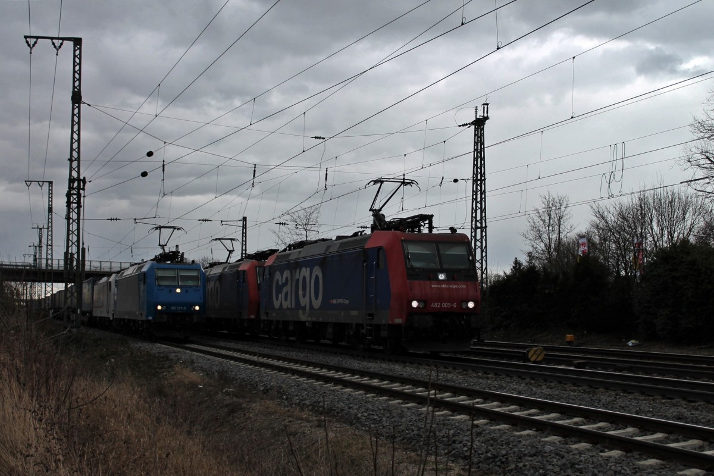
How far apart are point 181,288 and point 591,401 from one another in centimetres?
1946

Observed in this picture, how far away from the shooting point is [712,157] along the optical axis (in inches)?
1022

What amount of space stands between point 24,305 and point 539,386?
9201 mm

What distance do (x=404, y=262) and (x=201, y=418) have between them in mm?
8061

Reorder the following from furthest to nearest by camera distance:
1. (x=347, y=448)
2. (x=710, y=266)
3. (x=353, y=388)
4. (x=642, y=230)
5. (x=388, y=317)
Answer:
1. (x=642, y=230)
2. (x=710, y=266)
3. (x=388, y=317)
4. (x=353, y=388)
5. (x=347, y=448)

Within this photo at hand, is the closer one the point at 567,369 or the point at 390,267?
the point at 567,369

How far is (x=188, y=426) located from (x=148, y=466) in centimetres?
255

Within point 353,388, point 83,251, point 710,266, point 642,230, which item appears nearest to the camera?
point 353,388

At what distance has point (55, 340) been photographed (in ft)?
56.3

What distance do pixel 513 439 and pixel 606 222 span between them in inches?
1620

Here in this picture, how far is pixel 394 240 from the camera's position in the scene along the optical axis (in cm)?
1728

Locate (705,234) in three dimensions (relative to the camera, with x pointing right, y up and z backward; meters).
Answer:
(17.10, 0.19, -32.66)

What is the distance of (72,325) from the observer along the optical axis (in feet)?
76.0

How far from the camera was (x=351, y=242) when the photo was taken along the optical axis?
768 inches

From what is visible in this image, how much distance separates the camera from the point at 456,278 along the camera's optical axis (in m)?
17.5

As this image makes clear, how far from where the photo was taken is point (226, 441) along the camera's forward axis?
8227 mm

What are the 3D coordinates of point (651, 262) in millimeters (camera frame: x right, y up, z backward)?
(11126, -934, -25203)

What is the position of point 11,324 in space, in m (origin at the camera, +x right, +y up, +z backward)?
(-5.82, -1.46, -11.21)

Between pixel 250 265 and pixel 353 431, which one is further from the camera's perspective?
pixel 250 265

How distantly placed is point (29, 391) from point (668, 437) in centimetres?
748

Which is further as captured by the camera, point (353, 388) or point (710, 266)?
point (710, 266)

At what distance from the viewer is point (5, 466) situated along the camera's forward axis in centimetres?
593

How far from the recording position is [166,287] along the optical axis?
26203 millimetres
